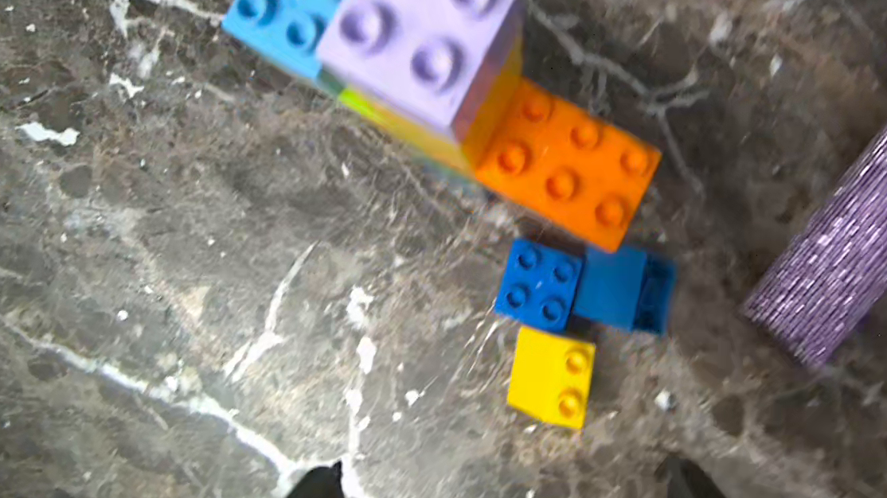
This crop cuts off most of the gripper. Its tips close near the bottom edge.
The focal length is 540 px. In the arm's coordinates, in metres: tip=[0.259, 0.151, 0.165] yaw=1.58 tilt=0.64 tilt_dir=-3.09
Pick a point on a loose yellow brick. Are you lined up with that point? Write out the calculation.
Loose yellow brick: pixel (551, 379)
Spot straight below the gripper: (507, 370)
Gap right in the image ≈ 0.019 m
Gap up in the image ≈ -0.001 m
Image right, in the arm's axes = (cos(yaw), sin(yaw)) = (cos(1.58), sin(1.58)) = (-0.009, 1.000)
Image up, in the arm's axes = (-sin(yaw), cos(yaw)) = (-1.000, -0.009)
Move = gap right * image right + gap up * image up = 0.019 * (-0.009, 1.000) + (-0.001) * (-1.000, -0.009) = (0.001, 0.019) m
Target = tip + move = (0.259, 0.151) + (0.001, 0.019) = (0.260, 0.170) m
Length of the move = sqrt(0.001^2 + 0.019^2) = 0.019 m
Lined up (within 0.02 m)? 0.019 < 0.02, so yes
